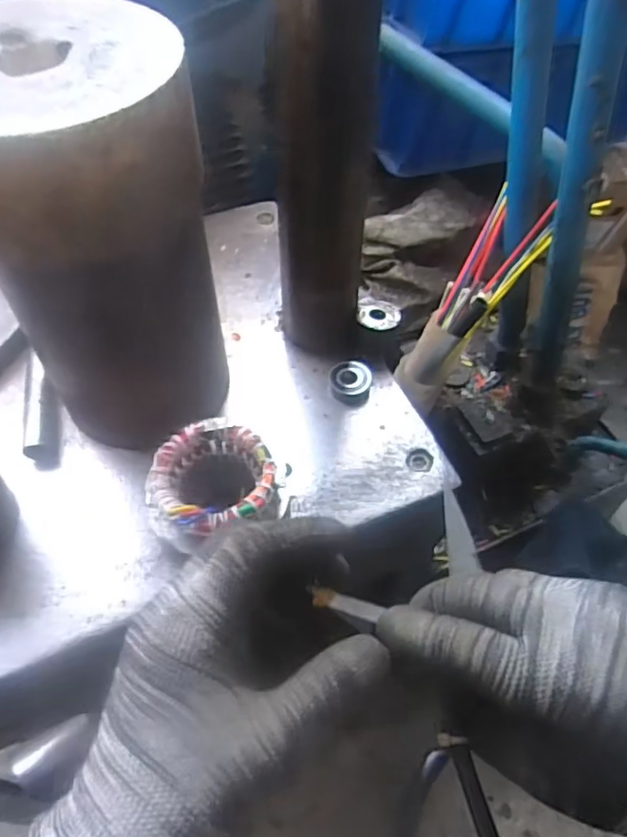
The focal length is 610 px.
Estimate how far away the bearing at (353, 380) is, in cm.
50.2
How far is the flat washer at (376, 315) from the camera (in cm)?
51.1
